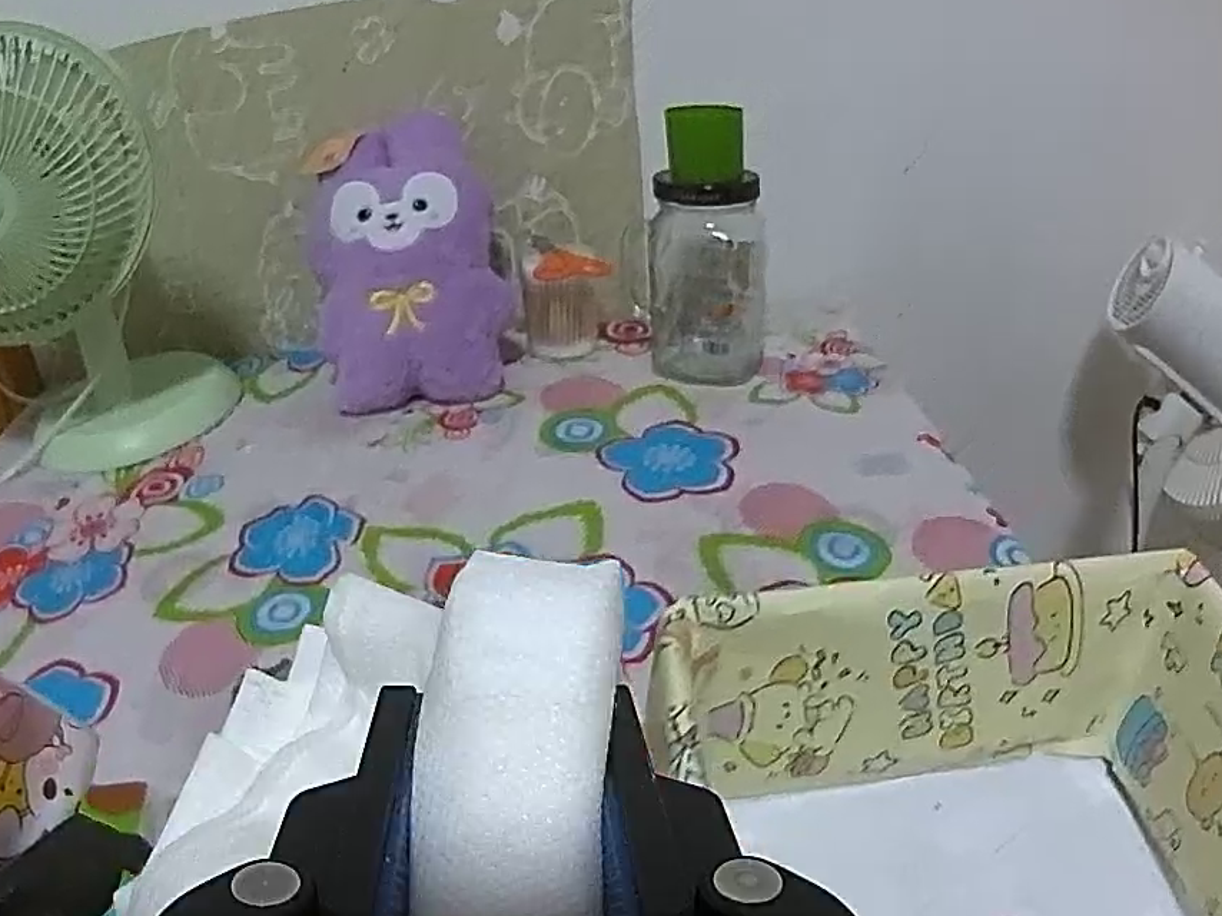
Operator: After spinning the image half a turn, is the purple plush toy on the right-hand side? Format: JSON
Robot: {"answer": "yes"}
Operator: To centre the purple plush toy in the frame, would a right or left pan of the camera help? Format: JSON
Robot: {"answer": "left"}
